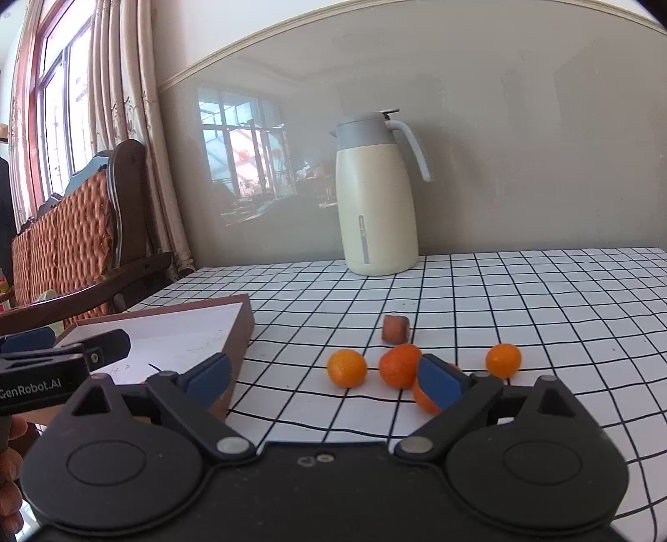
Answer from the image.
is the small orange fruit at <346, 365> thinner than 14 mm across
No
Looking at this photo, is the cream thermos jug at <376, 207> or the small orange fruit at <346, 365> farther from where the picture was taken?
The cream thermos jug
